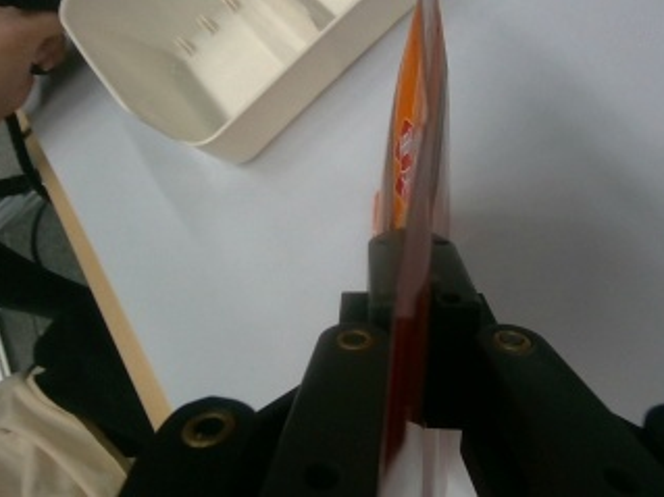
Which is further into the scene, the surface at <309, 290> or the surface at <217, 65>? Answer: the surface at <217, 65>
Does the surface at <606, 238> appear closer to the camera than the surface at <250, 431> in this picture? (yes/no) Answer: no
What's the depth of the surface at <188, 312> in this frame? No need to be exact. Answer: approximately 32 centimeters
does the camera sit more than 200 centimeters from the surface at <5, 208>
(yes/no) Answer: no
